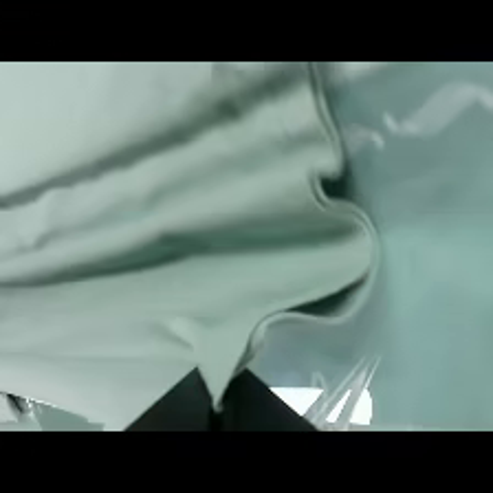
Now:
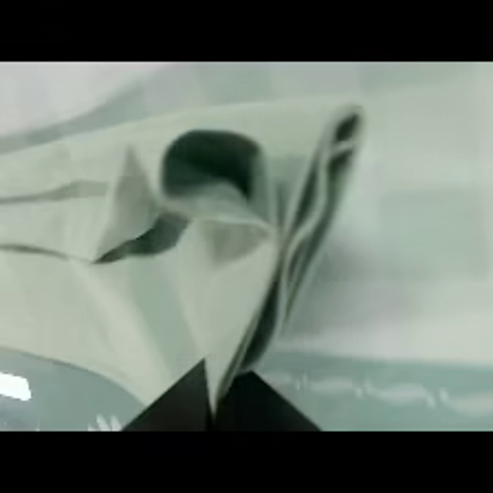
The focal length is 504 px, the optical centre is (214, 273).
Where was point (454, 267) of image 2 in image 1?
out of view
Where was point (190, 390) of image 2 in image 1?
on the gripper
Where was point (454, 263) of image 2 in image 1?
out of view
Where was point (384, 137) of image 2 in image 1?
out of view
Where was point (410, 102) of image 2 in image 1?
out of view
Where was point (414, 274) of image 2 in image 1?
out of view
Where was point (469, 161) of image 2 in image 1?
out of view
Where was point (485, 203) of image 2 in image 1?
out of view
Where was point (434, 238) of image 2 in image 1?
out of view
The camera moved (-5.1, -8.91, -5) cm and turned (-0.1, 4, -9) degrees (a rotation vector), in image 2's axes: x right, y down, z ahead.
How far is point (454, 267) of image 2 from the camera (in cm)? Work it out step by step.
In image 1: out of view, so can't triangulate
Depth ≈ 21.3 cm
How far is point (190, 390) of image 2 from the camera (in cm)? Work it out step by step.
In image 1: it moves with the camera, so can't triangulate
Depth ≈ 15.8 cm
